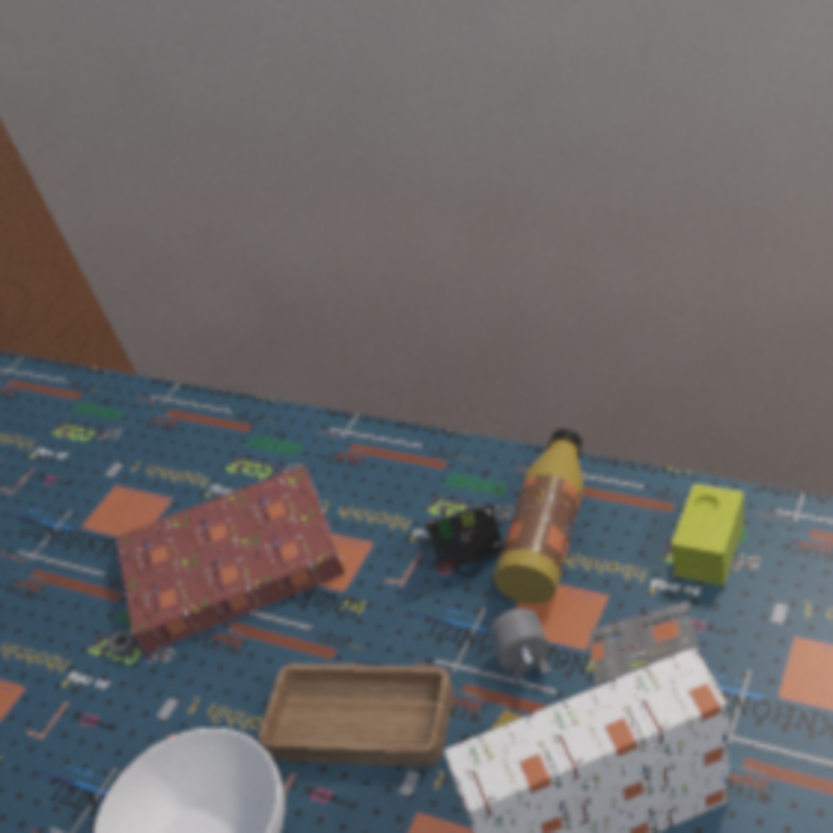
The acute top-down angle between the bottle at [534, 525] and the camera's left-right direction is 73 deg.
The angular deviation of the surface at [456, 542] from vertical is 0 deg.
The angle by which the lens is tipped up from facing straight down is 49 deg.
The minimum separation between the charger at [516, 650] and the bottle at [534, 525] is 0.030 metres.
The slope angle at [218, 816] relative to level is 0 deg.
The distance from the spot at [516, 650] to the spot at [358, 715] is 0.135 metres.
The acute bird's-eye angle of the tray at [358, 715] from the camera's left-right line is 11 deg.
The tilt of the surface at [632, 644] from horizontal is 14 deg.
